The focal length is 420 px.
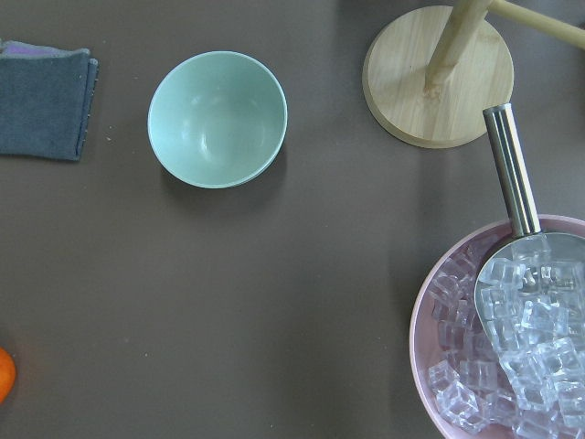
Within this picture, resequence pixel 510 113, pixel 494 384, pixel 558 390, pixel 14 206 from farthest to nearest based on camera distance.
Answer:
pixel 14 206, pixel 494 384, pixel 558 390, pixel 510 113

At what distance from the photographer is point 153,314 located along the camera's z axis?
1.433ft

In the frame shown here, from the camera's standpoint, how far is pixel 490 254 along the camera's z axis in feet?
1.028

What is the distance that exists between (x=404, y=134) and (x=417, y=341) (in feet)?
0.669

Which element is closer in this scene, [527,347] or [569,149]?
[527,347]

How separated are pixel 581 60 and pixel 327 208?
299mm

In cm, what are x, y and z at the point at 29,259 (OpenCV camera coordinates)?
(-28.6, 4.5, 45.7)

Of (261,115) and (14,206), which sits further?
(14,206)

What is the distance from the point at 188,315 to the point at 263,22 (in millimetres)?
327

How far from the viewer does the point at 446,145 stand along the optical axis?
42.6 centimetres

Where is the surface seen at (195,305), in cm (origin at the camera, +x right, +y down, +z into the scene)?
(-10.0, 8.9, 43.4)

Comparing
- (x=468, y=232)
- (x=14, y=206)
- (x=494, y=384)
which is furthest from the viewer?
(x=14, y=206)

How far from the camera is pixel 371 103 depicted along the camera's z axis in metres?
0.435

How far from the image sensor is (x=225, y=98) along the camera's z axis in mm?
440

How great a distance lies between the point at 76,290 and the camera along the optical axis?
0.448m

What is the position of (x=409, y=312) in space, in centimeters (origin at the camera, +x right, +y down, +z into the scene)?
(11.4, 9.2, 41.3)

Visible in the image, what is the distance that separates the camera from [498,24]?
0.440 m

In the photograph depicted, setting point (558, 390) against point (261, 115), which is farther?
point (261, 115)

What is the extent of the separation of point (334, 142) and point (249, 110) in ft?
0.311

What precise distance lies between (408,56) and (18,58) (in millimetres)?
436

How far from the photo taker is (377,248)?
42.4cm

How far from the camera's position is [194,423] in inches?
16.49

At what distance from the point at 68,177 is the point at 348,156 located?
12.12 inches
